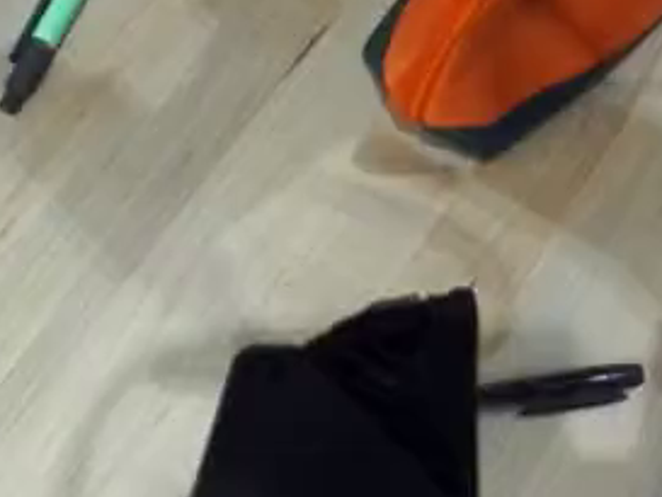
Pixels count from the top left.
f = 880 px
(1) Give me the range from the camera to point (x=520, y=35). [cm] Just the number.
Solution: 32.7
(2) Give me the depth of point (x=595, y=224). [cm] Just the number.
Solution: 37.7
(3) Is point (x=597, y=183) nearer than 50 centimetres to the camera or not? Write 1 for yes and 0 for no.
Solution: 1
(4) depth of point (x=461, y=139)
[cm] Just the number.
Solution: 37.7
(5) Estimate depth: point (x=551, y=253). [cm] Just the number.
Solution: 37.5
(6) How far back from the lens is point (x=110, y=345) (cm)? Just the number.
Solution: 37.3
(7) What is the distance between the camera and point (x=488, y=471) (cm)? Just the number.
Solution: 35.6
